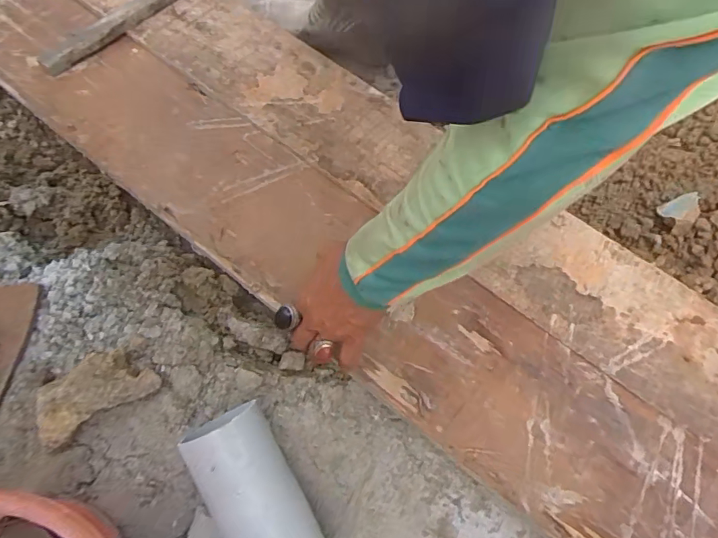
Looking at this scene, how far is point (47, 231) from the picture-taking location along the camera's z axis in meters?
0.688

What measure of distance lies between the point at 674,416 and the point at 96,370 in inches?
26.22

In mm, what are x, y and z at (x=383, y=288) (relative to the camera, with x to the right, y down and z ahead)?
(22, 17, 428)

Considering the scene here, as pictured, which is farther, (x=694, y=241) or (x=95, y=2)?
(x=95, y=2)

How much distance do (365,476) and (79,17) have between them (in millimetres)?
875

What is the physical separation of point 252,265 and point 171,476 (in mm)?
266

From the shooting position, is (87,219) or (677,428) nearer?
(677,428)

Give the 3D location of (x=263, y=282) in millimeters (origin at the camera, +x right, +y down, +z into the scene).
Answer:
(-121, 17, 623)

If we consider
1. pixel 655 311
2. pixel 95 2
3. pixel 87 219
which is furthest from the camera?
pixel 95 2

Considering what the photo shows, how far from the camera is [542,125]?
22.3 cm

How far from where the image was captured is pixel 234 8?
2.806ft

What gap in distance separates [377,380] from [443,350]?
0.089 metres

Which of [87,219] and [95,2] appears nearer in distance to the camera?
[87,219]

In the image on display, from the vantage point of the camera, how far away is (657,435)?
55.3cm

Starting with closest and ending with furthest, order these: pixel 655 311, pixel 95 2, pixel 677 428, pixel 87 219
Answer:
pixel 677 428
pixel 655 311
pixel 87 219
pixel 95 2

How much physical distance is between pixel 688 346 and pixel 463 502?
13.65 inches

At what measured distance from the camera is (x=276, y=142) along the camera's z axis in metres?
0.726

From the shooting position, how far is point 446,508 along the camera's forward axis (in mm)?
549

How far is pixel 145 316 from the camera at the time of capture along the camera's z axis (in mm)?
591

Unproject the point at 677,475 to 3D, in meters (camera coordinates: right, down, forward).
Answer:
(0.355, 0.230, 0.533)

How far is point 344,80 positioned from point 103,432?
0.607 m

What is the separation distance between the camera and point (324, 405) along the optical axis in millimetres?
596

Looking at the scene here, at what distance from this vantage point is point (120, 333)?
1.935 feet
